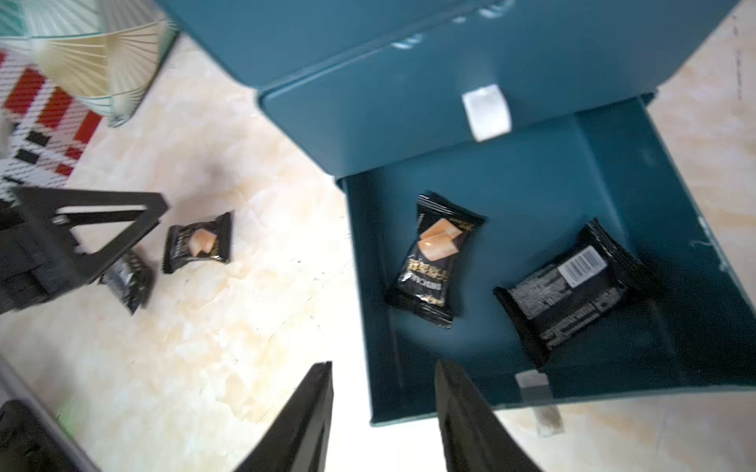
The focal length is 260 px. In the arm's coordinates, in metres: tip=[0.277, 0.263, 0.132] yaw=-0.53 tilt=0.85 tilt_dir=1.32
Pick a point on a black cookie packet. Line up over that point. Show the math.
Black cookie packet: pixel (185, 249)
Where the gripper would land: (427, 357)
Error right in the image ≈ -0.254 m
Error up in the image ≈ 0.093 m
Image right, in the arm's axes = (cos(yaw), sin(yaw)) = (cos(-0.53), sin(-0.53)) = (0.863, -0.506)
Image up, in the arm's axes = (-sin(yaw), cos(yaw)) = (0.506, 0.863)
Move = error right × image right + error up × image up = -0.254 × (0.863, -0.506) + 0.093 × (0.506, 0.863) = (-0.172, 0.209) m
Target = tip + move = (0.277, 0.263) + (-0.172, 0.209) = (0.105, 0.472) m
Length of the move = √((-0.172)² + 0.209²) = 0.271 m
Lined up to begin with (within 0.02 m)? 0.271 ≥ 0.02, so no
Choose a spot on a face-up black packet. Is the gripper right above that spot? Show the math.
Face-up black packet: pixel (418, 290)
Where the gripper would land: (427, 357)
Error right in the image ≈ -0.002 m
Error up in the image ≈ 0.044 m
Image right, in the arm's axes = (cos(yaw), sin(yaw)) = (cos(-0.53), sin(-0.53)) = (0.863, -0.506)
Image up, in the arm's axes = (-sin(yaw), cos(yaw)) = (0.506, 0.863)
Move = error right × image right + error up × image up = -0.002 × (0.863, -0.506) + 0.044 × (0.506, 0.863) = (0.021, 0.039) m
Target = tip + move = (0.277, 0.263) + (0.021, 0.039) = (0.298, 0.302) m
Length of the move = √(0.021² + 0.039²) = 0.044 m
Lined up (within 0.02 m)? 0.044 ≥ 0.02, so no
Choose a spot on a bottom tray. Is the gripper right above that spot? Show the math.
Bottom tray: pixel (584, 166)
Where the gripper would land: (427, 357)
Error right in the image ≈ 0.125 m
Error up in the image ≈ 0.129 m
Image right, in the arm's axes = (cos(yaw), sin(yaw)) = (cos(-0.53), sin(-0.53)) = (0.863, -0.506)
Image up, in the arm's axes = (-sin(yaw), cos(yaw)) = (0.506, 0.863)
Move = error right × image right + error up × image up = 0.125 × (0.863, -0.506) + 0.129 × (0.506, 0.863) = (0.173, 0.048) m
Target = tip + move = (0.277, 0.263) + (0.173, 0.048) = (0.450, 0.311) m
Length of the move = √(0.173² + 0.048²) = 0.180 m
Lined up (within 0.02 m)? 0.180 ≥ 0.02, so no
